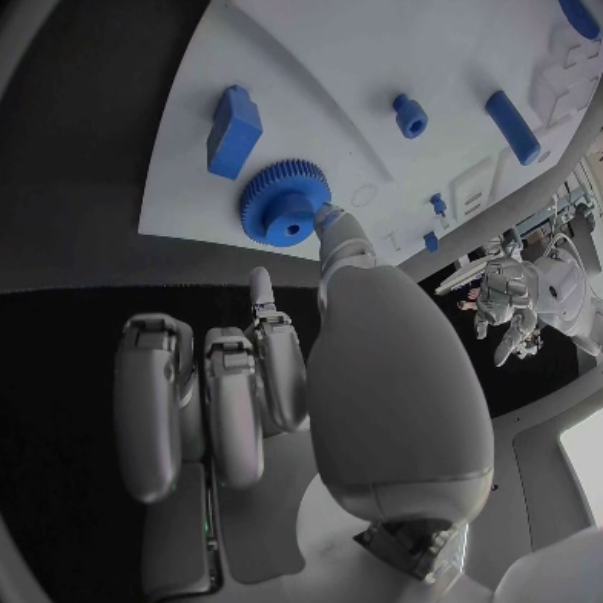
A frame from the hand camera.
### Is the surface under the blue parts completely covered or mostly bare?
Mostly bare

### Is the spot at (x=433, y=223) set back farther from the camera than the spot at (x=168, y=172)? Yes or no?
yes

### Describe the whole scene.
A grey robotic hand reaches toward a white board with several blue parts on it, including a toothed gear, a rectangular block and some cylinders. The floor around the board is dark. Another robotic hand and some equipment can be seen off to the right.

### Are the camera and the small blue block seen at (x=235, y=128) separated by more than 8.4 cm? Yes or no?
no

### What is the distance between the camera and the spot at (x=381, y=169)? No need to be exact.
It's 13 cm away.

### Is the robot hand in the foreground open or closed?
Partly open, with the fingers curled

